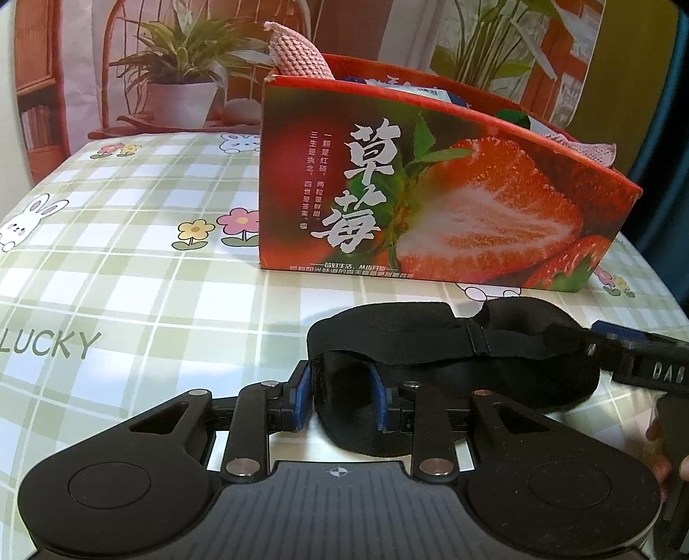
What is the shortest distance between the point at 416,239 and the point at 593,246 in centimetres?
16.9

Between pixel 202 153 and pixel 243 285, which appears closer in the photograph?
pixel 243 285

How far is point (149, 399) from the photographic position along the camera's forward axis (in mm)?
135

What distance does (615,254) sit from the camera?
36.1 cm

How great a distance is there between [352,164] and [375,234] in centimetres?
5.0

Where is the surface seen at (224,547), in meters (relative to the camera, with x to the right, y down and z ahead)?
(-0.019, 0.042, 0.036)

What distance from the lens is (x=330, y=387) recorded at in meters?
0.138

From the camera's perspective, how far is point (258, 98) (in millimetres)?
469

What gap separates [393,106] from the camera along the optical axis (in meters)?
0.147

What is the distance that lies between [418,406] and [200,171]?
1.053ft

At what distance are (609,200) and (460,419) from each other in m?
0.226

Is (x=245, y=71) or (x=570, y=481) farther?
(x=245, y=71)

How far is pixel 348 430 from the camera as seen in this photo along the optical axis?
0.431 ft

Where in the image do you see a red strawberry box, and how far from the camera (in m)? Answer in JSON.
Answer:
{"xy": [434, 193], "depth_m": 0.184}

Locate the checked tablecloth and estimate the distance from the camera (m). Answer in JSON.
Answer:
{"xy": [126, 268], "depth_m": 0.194}

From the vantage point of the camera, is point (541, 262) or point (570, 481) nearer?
point (570, 481)

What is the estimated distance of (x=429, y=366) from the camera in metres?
0.149

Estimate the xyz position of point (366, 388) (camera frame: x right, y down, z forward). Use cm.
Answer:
(1.0, 4.7, 13.8)

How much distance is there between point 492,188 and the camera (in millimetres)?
182
